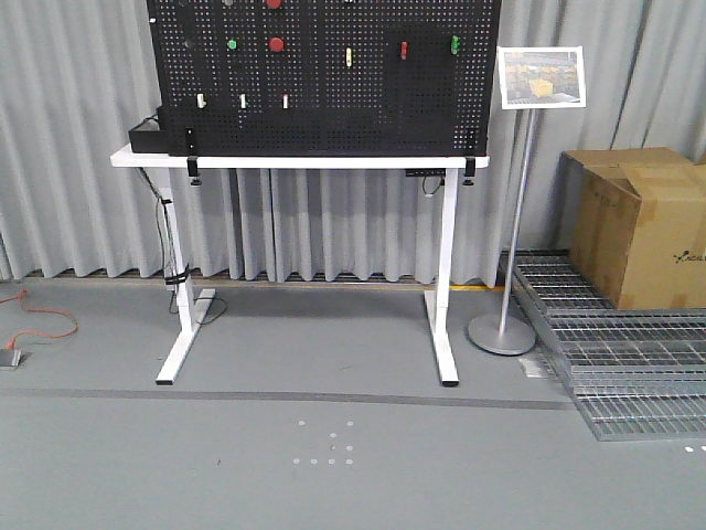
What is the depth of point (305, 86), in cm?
160.0
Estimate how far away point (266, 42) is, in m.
1.550
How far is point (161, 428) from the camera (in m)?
1.847
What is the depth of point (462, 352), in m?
2.122
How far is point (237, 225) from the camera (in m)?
2.588
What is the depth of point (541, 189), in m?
2.567
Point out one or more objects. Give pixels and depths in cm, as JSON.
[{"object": "lower red mushroom button", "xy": [276, 44], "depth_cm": 154.3}, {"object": "black desk power cable", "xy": [178, 273], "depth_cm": 215.0}, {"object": "sign stand with photo", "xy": [531, 78], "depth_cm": 183.9}, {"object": "brown cardboard box", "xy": [634, 219], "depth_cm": 193.4}, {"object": "black perforated pegboard panel", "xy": [252, 77], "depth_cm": 157.7}, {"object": "white standing desk", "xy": [188, 304], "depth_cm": 222.9}]
